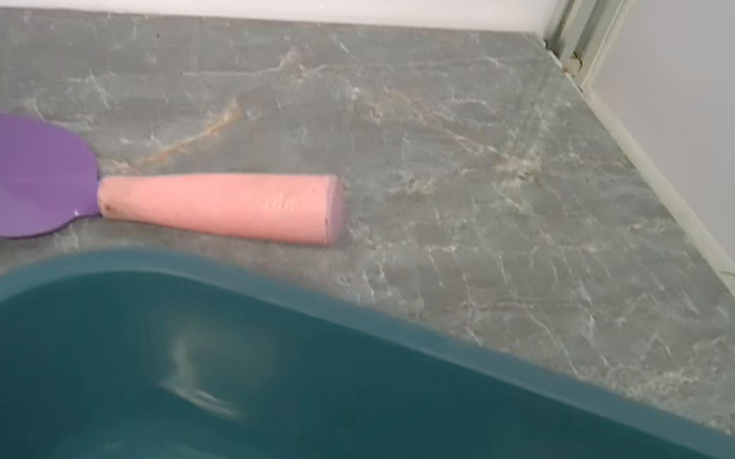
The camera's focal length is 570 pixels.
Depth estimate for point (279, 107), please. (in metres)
The camera is 0.327 m from point (279, 107).

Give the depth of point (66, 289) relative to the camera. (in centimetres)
10.7 cm, roughly.

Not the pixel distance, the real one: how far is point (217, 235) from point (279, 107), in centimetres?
Approximately 11.0 cm.

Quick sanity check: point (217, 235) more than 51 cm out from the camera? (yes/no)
No

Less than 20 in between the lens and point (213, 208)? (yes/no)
Yes

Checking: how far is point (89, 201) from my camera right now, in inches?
Its depth is about 9.2 in.

